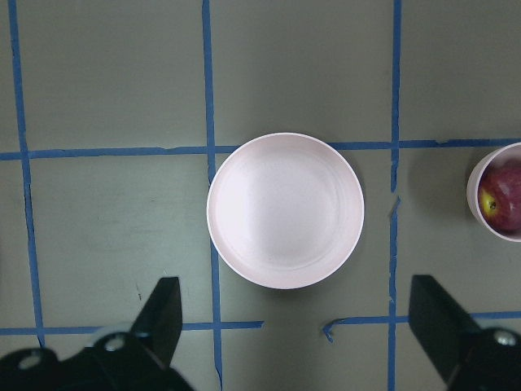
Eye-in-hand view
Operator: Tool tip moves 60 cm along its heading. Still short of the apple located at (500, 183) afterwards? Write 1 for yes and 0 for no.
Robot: 0
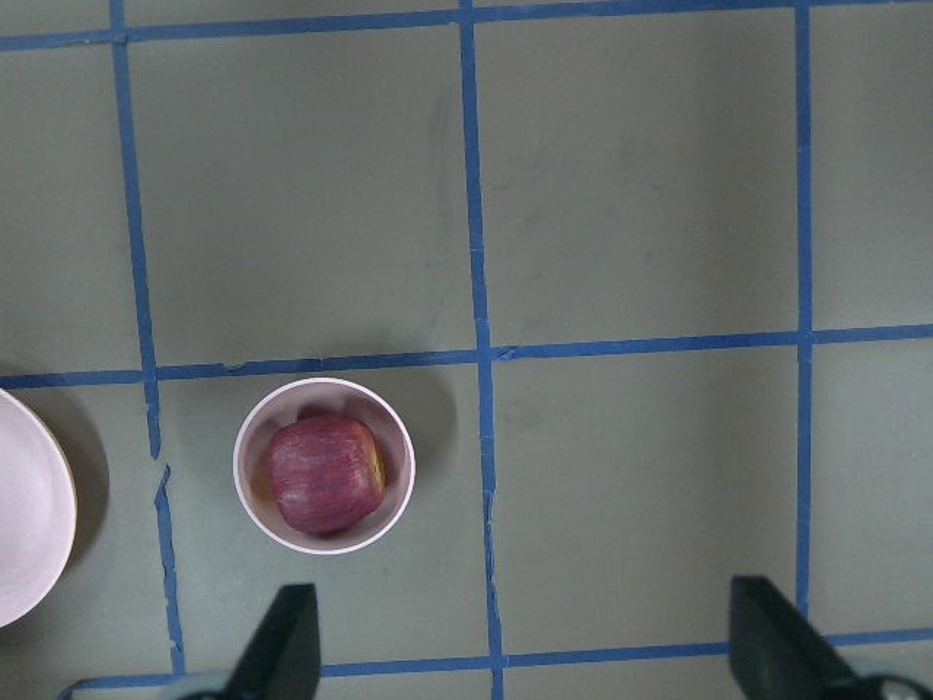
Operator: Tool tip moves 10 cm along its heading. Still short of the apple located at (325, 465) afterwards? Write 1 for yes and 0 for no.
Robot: 1
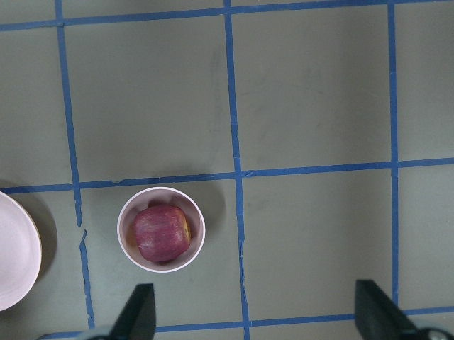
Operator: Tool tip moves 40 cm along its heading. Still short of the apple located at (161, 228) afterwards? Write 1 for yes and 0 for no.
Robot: 0
